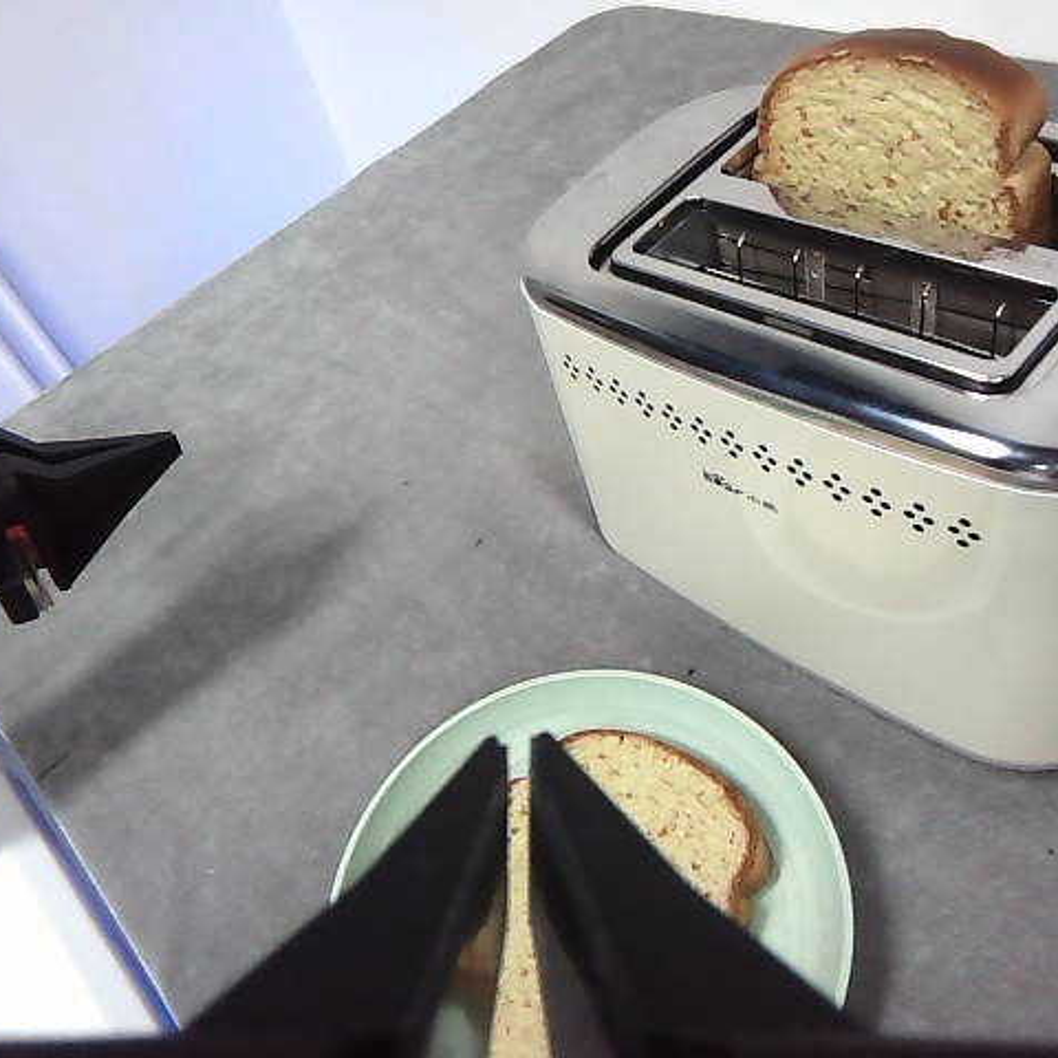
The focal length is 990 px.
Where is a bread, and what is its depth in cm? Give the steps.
Location: (895, 131)
Opposite edges: (759, 136), (1034, 136)
Apparent size = 1034 - 759 = 275 px
True size ≈ 8.9 cm
Distance from the camera = focal length · true size / apparent size = 990 · 8.9 / 275 = 32.0 cm
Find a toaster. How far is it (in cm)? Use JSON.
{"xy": [904, 457], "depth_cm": 28.2}
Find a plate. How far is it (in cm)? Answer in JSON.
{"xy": [801, 924], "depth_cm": 36.6}
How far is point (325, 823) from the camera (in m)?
0.454
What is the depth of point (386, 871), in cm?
8.7
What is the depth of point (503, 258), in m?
0.718
